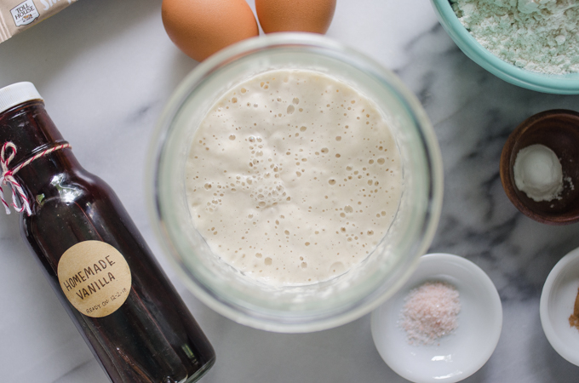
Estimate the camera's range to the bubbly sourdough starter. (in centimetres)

25.3

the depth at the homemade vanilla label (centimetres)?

26.7

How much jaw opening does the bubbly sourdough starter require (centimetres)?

10.0

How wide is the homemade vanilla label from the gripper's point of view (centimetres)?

3.7

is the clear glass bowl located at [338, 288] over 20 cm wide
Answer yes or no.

No.

